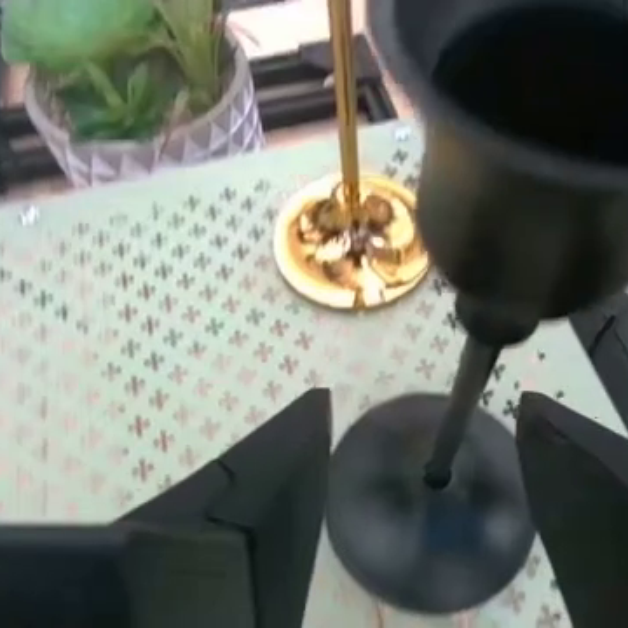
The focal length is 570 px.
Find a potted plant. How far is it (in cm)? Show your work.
Location: (140, 93)
Edges: (25, 98), (244, 53)
Span in pixels = sqrt((244 - 25)^2 + (98 - 53)^2) = 224 px
Physical span ≈ 12.6 cm
Distance = focal length * physical span / span in pixels = 570 * 12.6 / 224 = 32.1 cm
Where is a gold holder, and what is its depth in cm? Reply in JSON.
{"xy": [349, 252], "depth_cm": 21.6}
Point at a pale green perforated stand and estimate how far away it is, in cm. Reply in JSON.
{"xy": [140, 341], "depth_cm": 21.2}
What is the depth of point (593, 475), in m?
0.073
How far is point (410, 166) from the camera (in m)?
0.247
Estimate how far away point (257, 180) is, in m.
0.250
